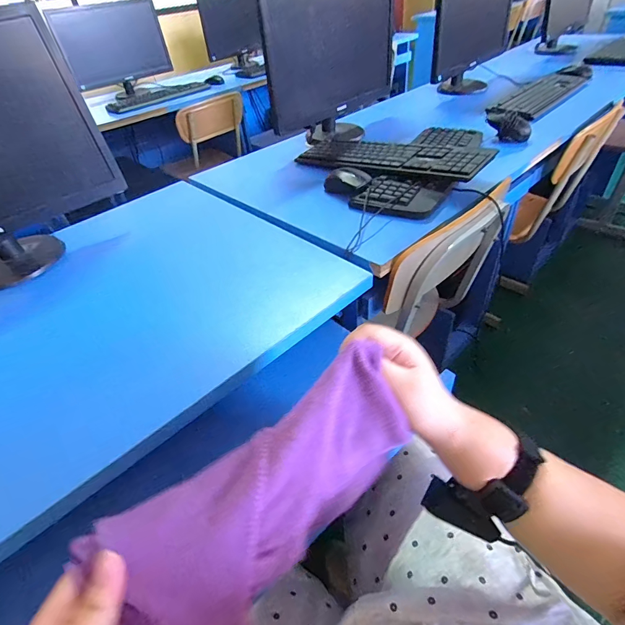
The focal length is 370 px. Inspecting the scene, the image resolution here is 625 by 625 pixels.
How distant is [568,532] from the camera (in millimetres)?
317

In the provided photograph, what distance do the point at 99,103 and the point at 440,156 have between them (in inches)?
64.37

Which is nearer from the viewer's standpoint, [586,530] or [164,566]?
[164,566]

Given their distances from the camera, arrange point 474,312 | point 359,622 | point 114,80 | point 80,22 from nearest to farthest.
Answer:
point 359,622 < point 474,312 < point 80,22 < point 114,80

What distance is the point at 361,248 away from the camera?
590 mm

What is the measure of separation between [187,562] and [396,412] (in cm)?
17.7

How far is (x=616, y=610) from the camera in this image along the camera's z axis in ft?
1.039

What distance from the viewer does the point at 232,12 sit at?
1.716m

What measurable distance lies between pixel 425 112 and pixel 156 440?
113.4 centimetres

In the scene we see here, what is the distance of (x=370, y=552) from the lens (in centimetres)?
46.7

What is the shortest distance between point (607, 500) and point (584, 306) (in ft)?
4.812

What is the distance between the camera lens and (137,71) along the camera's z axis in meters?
1.682

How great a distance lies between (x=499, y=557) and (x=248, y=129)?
75.22 inches

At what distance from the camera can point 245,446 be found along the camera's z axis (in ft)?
0.889

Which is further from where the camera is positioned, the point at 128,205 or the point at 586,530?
the point at 128,205

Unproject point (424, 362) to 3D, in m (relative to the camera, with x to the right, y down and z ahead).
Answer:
(0.097, 0.043, 0.317)

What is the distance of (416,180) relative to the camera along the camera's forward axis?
703mm

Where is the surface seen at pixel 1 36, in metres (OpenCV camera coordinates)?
(-0.444, -0.394, 0.526)

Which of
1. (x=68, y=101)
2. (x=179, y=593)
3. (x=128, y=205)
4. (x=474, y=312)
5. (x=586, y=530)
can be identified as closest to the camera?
(x=179, y=593)

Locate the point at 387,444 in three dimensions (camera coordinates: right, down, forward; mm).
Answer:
(63, 111, 310)

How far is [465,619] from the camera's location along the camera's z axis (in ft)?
1.137

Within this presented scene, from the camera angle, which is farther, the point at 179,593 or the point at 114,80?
the point at 114,80

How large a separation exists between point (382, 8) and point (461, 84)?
1.527 ft
